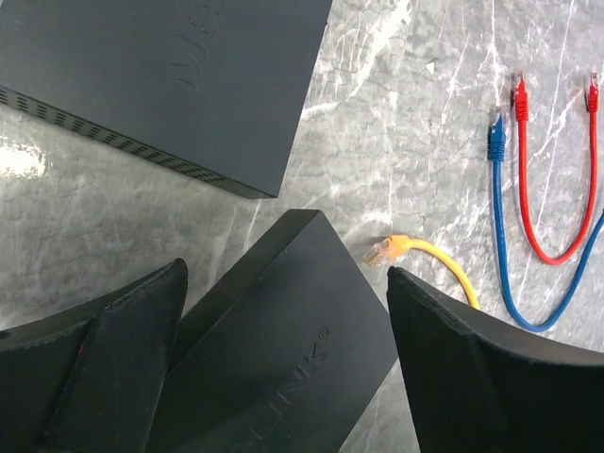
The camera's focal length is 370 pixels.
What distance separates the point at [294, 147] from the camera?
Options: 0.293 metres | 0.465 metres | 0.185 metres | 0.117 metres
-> 0.185 metres
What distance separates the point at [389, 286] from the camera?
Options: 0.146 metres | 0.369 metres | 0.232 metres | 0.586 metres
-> 0.146 metres
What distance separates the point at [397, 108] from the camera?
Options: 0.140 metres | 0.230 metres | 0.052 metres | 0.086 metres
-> 0.230 metres
